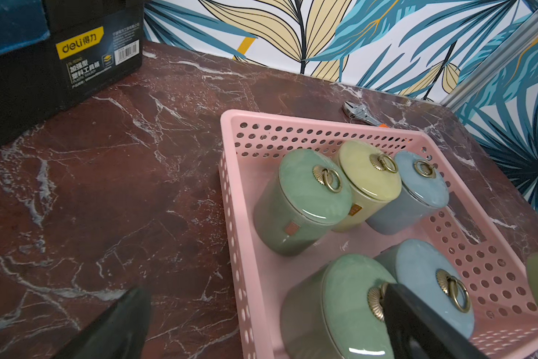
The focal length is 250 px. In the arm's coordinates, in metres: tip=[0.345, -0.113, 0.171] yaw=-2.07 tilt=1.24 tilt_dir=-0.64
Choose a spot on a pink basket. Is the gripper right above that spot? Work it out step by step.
Pink basket: at (510, 333)
Spot straight below the gripper: (194, 349)
Error right in the image ≈ 0.326 m
Error up in the image ≈ 0.019 m
Image right, in the arm's axes = (cos(yaw), sin(yaw)) = (cos(-2.07), sin(-2.07)) = (-0.479, -0.878)
Image up, in the arm's axes = (-sin(yaw), cos(yaw)) = (0.878, -0.479)
Move = error right × image right + error up × image up = 0.326 × (-0.479, -0.878) + 0.019 × (0.878, -0.479) = (-0.139, -0.295) m
New position = tip + move = (0.345, -0.113) + (-0.139, -0.295) = (0.206, -0.408) m
Length of the move = √((-0.139)² + (-0.295)²) = 0.326 m
Lined up (within 0.02 m)? 0.326 ≥ 0.02, so no
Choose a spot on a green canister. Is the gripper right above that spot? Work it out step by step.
Green canister: at (305, 201)
Spot straight below the gripper: (194, 349)
Error right in the image ≈ 0.064 m
Error up in the image ≈ 0.094 m
Image right, in the arm's axes = (cos(yaw), sin(yaw)) = (cos(-2.07), sin(-2.07)) = (-0.479, -0.878)
Image up, in the arm's axes = (-sin(yaw), cos(yaw)) = (0.878, -0.479)
Move = error right × image right + error up × image up = 0.064 × (-0.479, -0.878) + 0.094 × (0.878, -0.479) = (0.052, -0.101) m
New position = tip + move = (0.345, -0.113) + (0.052, -0.101) = (0.397, -0.214) m
Length of the move = √(0.052² + (-0.101)²) = 0.114 m
Lined up (within 0.02 m)? 0.114 ≥ 0.02, so no
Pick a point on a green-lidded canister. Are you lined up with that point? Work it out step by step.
Green-lidded canister: at (334, 334)
Spot straight below the gripper: (194, 349)
Error right in the image ≈ 0.079 m
Error up in the image ≈ 0.002 m
Image right, in the arm's axes = (cos(yaw), sin(yaw)) = (cos(-2.07), sin(-2.07)) = (-0.479, -0.878)
Image up, in the arm's axes = (-sin(yaw), cos(yaw)) = (0.878, -0.479)
Move = error right × image right + error up × image up = 0.079 × (-0.479, -0.878) + 0.002 × (0.878, -0.479) = (-0.036, -0.070) m
New position = tip + move = (0.345, -0.113) + (-0.036, -0.070) = (0.309, -0.183) m
Length of the move = √((-0.036)² + (-0.070)²) = 0.079 m
Lined up (within 0.02 m)? 0.079 ≥ 0.02, so no
